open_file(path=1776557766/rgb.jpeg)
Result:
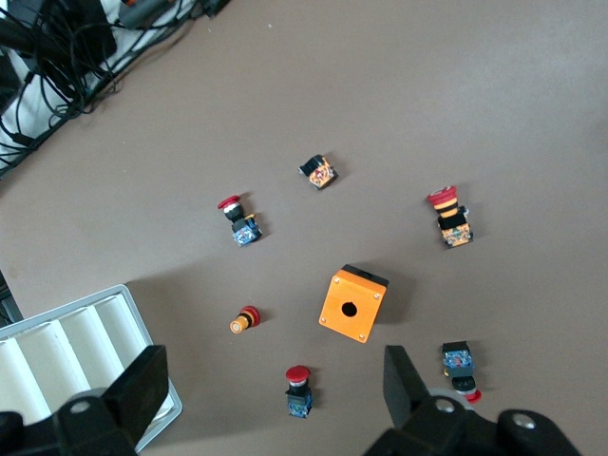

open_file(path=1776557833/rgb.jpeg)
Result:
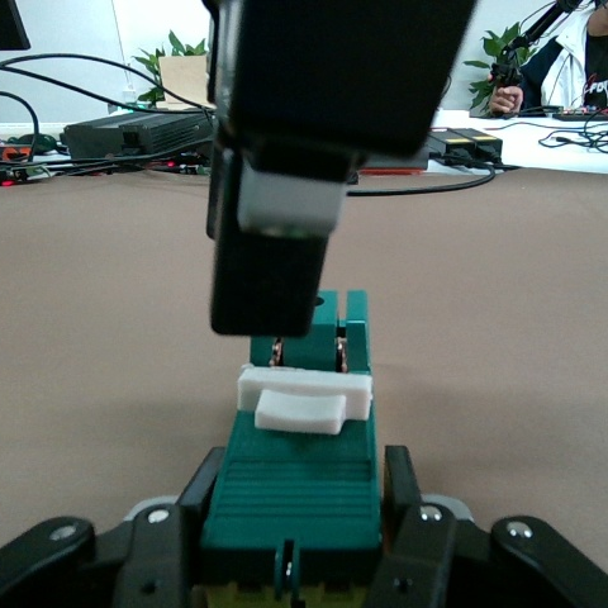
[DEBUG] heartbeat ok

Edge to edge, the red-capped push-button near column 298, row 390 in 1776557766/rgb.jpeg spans 41 mm.
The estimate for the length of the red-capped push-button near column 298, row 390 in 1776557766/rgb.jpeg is 83 mm.
